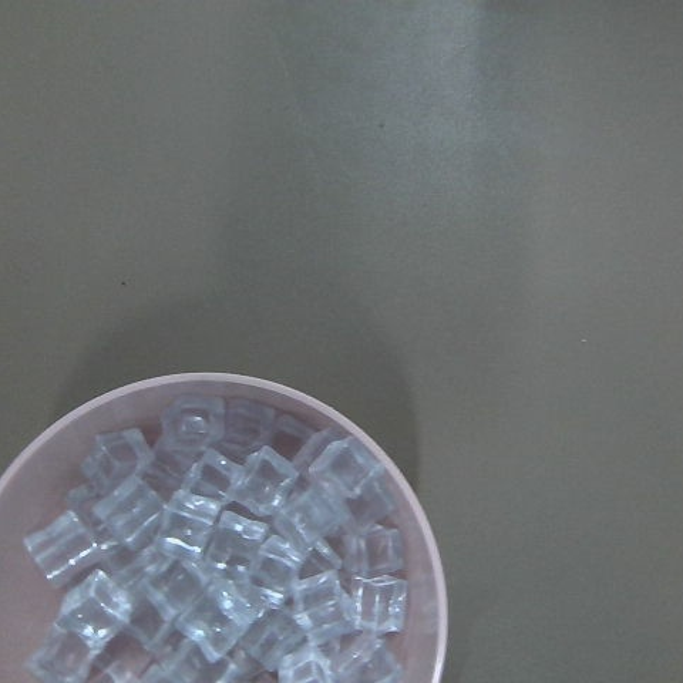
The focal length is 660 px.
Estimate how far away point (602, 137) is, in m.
0.388
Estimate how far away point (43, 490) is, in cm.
29.1
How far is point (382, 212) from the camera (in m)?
0.380
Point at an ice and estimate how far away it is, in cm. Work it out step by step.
Pixel: (61, 548)
Opposite edges: (48, 526), (81, 572)
Size in the image = sqrt((81 - 48)^2 + (572 - 526)^2) = 57 px
True size ≈ 2.6 cm
Depth = focal length * true size / size in the image = 660 * 2.6 / 57 = 30.1 cm
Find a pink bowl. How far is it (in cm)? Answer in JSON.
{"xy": [4, 604], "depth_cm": 28.3}
